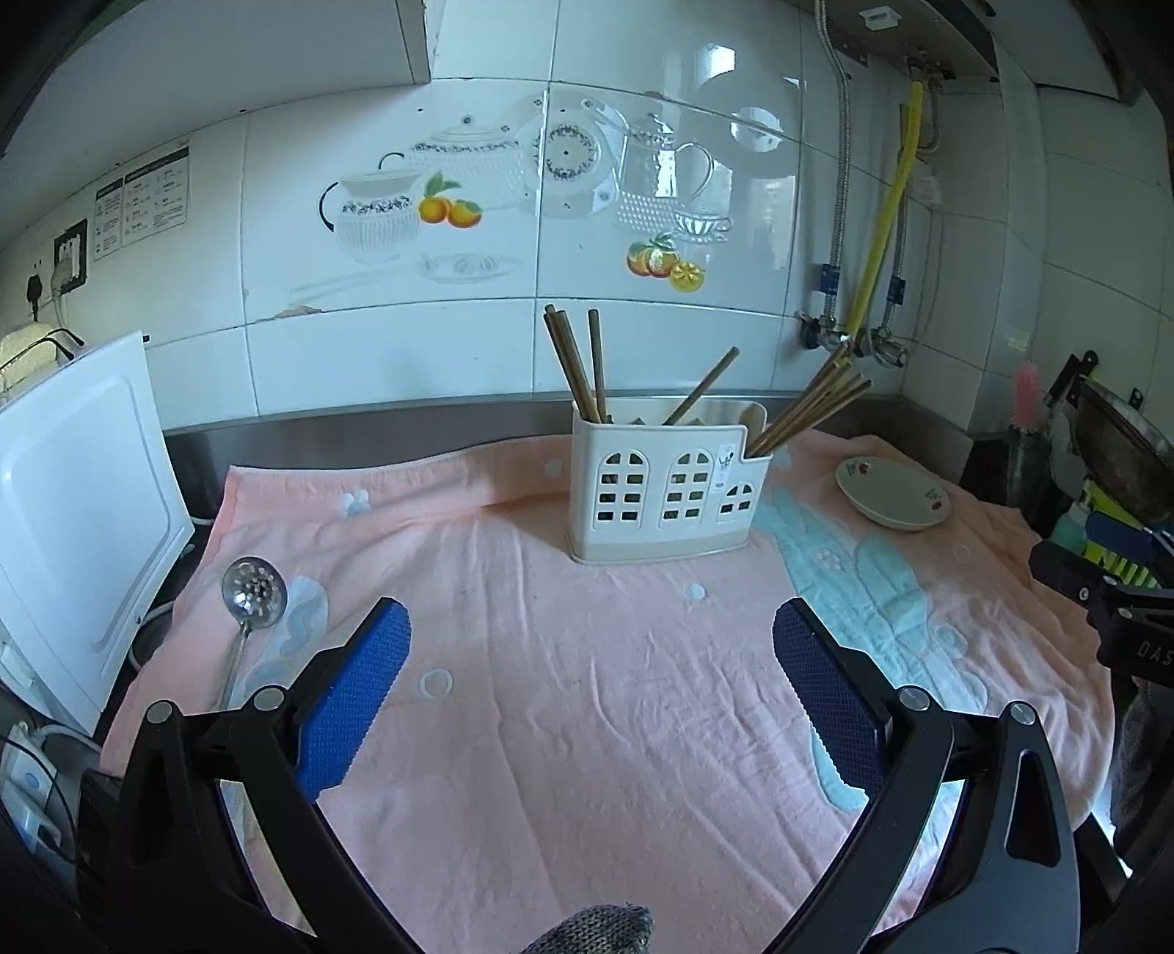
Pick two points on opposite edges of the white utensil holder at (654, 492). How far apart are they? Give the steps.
Actual span ≈ 15.5 cm
Edges: (669, 398), (669, 558)
Span in pixels = 558 - 398 = 160 px
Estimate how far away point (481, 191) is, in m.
0.378
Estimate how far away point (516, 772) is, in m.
0.232
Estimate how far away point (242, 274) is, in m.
0.334
